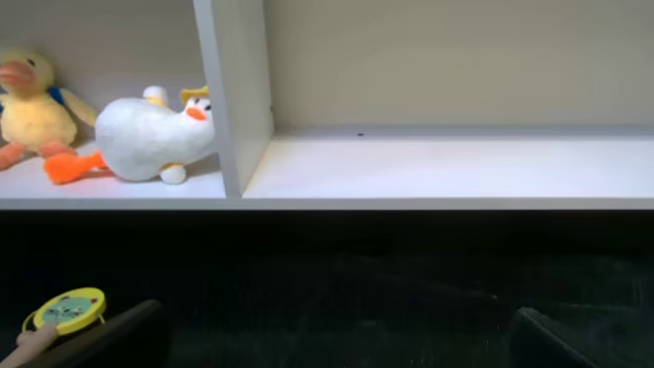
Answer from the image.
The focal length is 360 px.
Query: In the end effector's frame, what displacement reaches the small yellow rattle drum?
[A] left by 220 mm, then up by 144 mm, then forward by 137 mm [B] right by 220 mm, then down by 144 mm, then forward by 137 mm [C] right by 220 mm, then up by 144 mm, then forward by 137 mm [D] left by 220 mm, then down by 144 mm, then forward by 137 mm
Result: [D] left by 220 mm, then down by 144 mm, then forward by 137 mm
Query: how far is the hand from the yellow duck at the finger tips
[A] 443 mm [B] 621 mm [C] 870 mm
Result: [A] 443 mm
